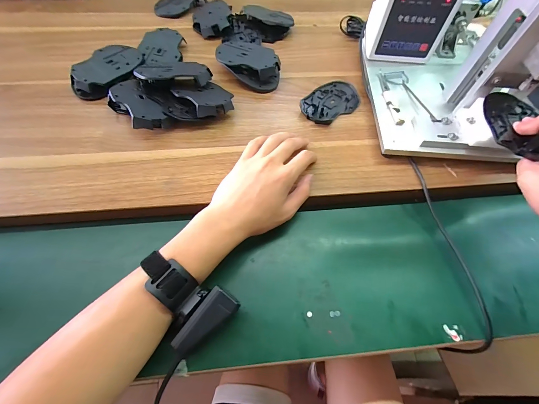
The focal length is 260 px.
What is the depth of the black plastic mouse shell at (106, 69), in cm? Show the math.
Opposite edges: (73, 91), (137, 49)
Real size ≈ 12.8 cm
Size in pixels = sqrt((137 - 73)^2 + (91 - 49)^2) = 77 px
Depth = focal length * real size / size in pixels = 260 * 12.8 / 77 = 43.2 cm
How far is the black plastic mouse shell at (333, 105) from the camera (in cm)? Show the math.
Opposite edges: (304, 115), (356, 89)
Real size ≈ 9.6 cm
Size in pixels = sqrt((356 - 304)^2 + (115 - 89)^2) = 58 px
Depth = focal length * real size / size in pixels = 260 * 9.6 / 58 = 43.0 cm
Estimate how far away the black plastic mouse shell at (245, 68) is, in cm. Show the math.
Opposite edges: (215, 56), (280, 74)
Real size ≈ 11.6 cm
Size in pixels = sqrt((280 - 215)^2 + (74 - 56)^2) = 67 px
Depth = focal length * real size / size in pixels = 260 * 11.6 / 67 = 45.0 cm
